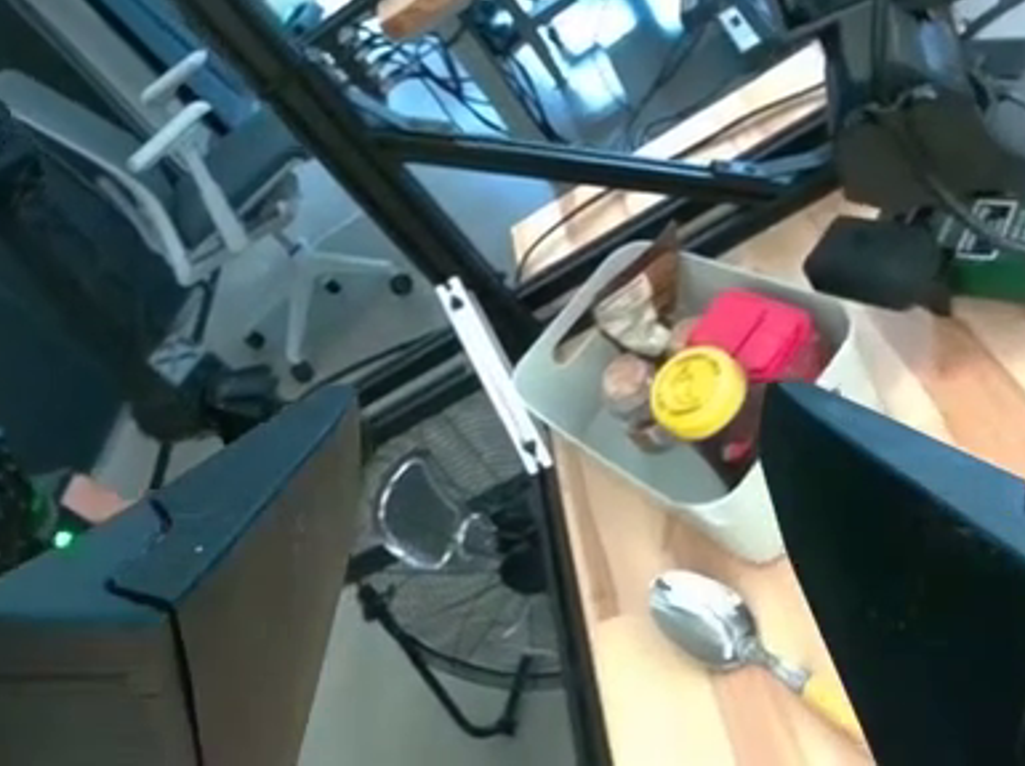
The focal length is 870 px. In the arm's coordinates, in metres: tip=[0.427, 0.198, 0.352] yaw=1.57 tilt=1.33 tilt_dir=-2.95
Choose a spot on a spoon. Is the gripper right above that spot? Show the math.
Spoon: pixel (704, 618)
Spot straight below the gripper: below the image
Gap right in the image ≈ -0.125 m
Gap up in the image ≈ 0.169 m
Image right, in the arm's axes = (cos(yaw), sin(yaw)) = (cos(1.57), sin(1.57)) = (0.001, 1.000)
Image up, in the arm's axes = (-sin(yaw), cos(yaw)) = (-1.000, 0.001)
Move = gap right * image right + gap up * image up = -0.125 * (0.001, 1.000) + 0.169 * (-1.000, 0.001) = (-0.169, -0.125) m
Target = tip + move = (0.427, 0.198) + (-0.169, -0.125) = (0.258, 0.073) m
Length of the move = sqrt((-0.169)^2 + (-0.125)^2) = 0.210 m
Lined up (within 0.02 m)? 0.210 >= 0.02, so no
